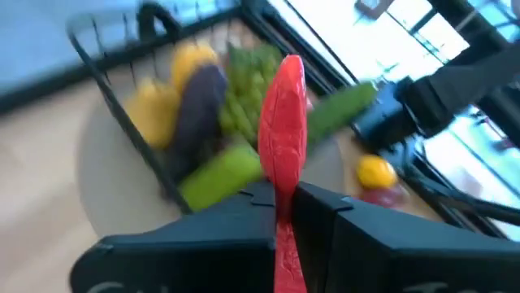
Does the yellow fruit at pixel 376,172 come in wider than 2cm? yes
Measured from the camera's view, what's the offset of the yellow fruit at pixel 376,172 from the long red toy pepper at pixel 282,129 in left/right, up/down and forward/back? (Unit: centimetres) right 17.8cm, down 4.4cm, forward 32.2cm
